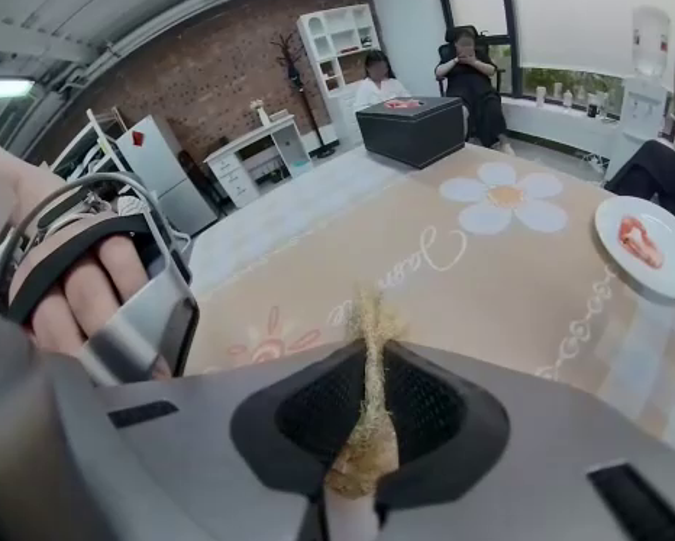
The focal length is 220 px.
How far is point [313, 158] from where the picture was taken? Round it. Answer: About 297 centimetres.
Is the separation between point [423, 418] and the camera under 20 centimetres? Answer yes or no. Answer: yes
I want to know how far point [346, 183] is from point [284, 182]. Round it. Answer: Best guess: 269 centimetres.
From this vantage point, how far off is point [346, 183]? Round it. Answer: The depth is 39 centimetres.
How far do you reckon point [281, 241] is from point [346, 392]? Round it. Answer: Approximately 28 centimetres.
